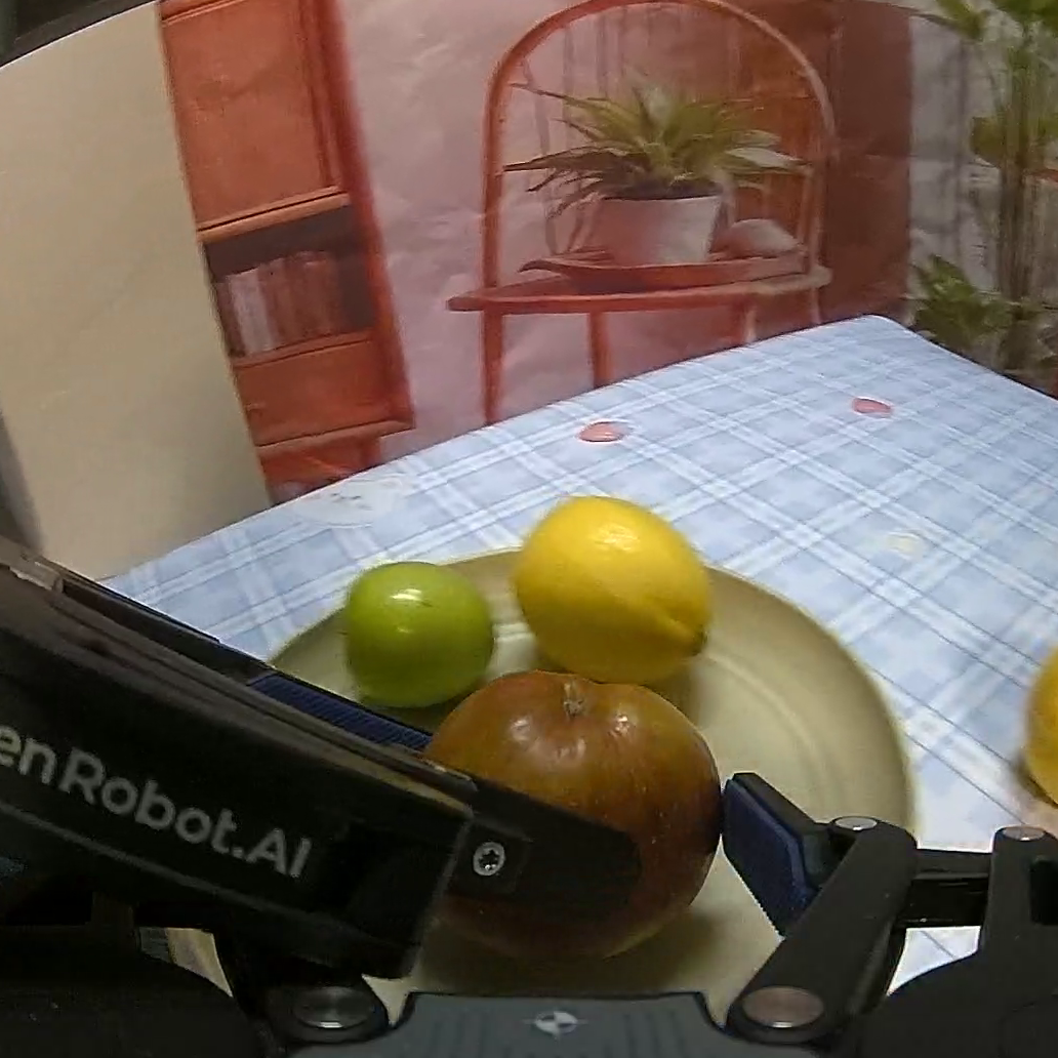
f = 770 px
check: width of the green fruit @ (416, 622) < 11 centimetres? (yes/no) Yes
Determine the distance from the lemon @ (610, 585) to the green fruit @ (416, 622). Straight line: 5.7 centimetres.
